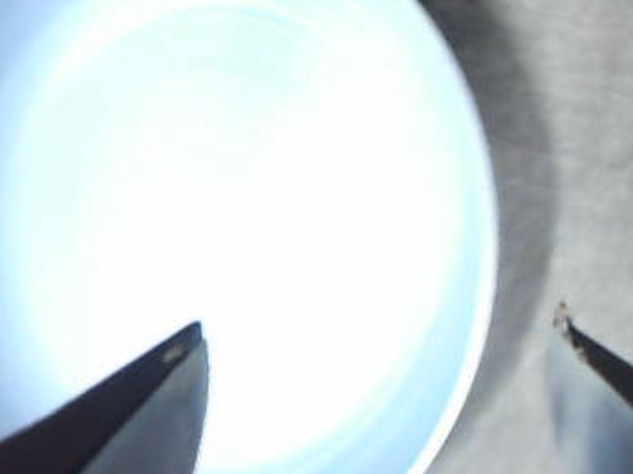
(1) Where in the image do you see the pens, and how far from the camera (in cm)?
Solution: not in the image
(2) How much distance separates the camera from pixel (156, 372)?
Solution: about 11.2 centimetres
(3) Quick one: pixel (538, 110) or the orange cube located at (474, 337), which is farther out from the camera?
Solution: can't see any orange cube
(4) What's the range from the camera to pixel (535, 94)?
Solution: about 22.3 centimetres
(5) Is the camera more than 10 centimetres away from the blue plate located at (191, 207)?
Solution: yes
